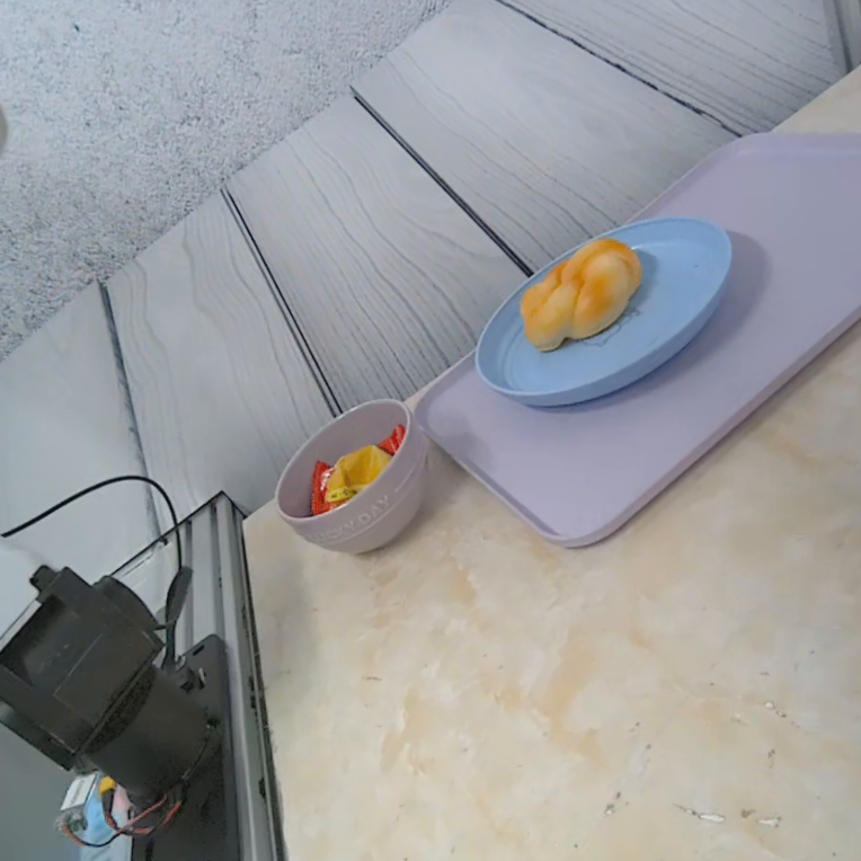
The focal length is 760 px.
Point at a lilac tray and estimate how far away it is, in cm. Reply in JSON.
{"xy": [826, 236], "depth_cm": 50.3}
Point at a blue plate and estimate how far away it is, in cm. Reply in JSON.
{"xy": [686, 317], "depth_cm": 49.2}
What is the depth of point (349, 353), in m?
0.734
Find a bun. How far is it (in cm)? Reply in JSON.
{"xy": [578, 290], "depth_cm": 55.6}
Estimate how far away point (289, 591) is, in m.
0.559
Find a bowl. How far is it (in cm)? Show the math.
Location: (367, 527)
Opposite edges: (300, 536), (421, 426)
Apparent size = sqrt((421 - 300)^2 + (536 - 426)^2) = 164 px
Physical size: about 10.5 cm
Depth = focal length * physical size / apparent size = 760 * 10.5 / 164 = 48.7 cm
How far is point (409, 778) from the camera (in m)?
0.386
